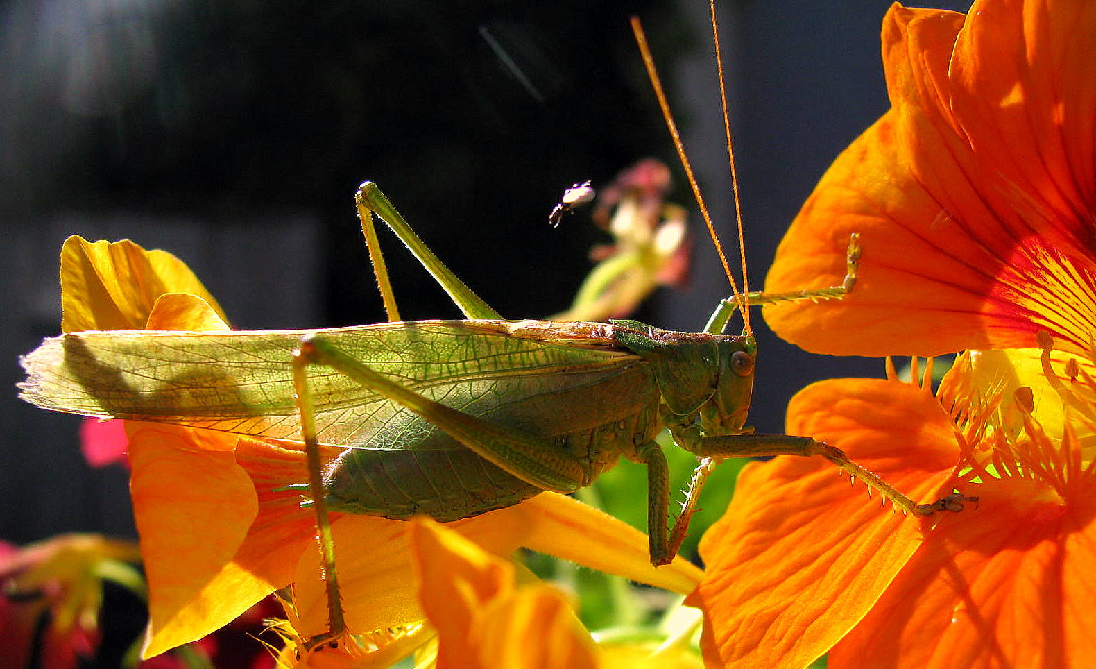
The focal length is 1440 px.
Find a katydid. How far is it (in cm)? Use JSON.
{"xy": [447, 402], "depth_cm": 9.7}
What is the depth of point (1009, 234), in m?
0.088
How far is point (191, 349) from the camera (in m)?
0.091
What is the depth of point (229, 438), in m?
0.091
